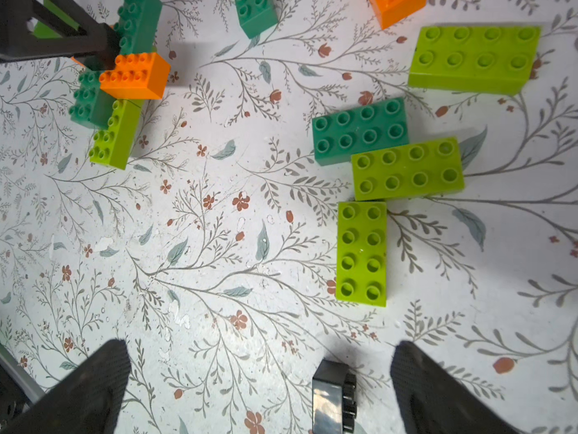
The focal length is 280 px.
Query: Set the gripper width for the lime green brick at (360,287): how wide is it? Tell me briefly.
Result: Roughly 31 millimetres.
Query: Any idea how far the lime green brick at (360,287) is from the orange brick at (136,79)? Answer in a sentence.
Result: My estimate is 242 millimetres.
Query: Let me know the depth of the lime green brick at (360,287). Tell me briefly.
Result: Roughly 183 millimetres.
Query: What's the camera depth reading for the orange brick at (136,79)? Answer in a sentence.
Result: It's 243 millimetres away.
